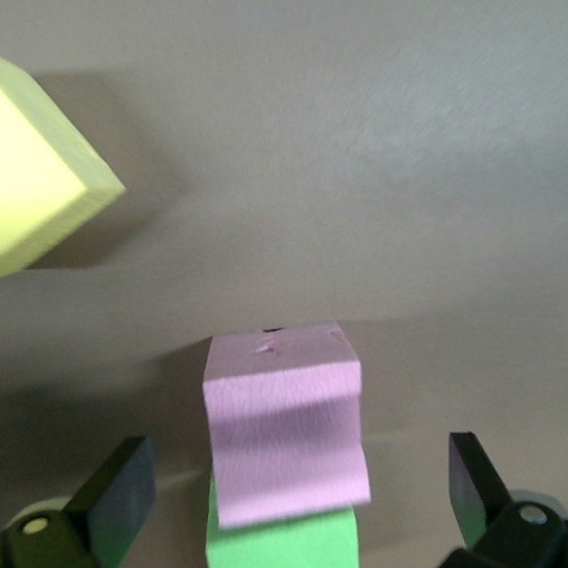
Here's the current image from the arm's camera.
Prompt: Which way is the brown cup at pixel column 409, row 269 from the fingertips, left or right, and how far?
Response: There isn't a brown cup in this view.

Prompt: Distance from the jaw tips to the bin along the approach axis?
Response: No bin in view, so I can't say.

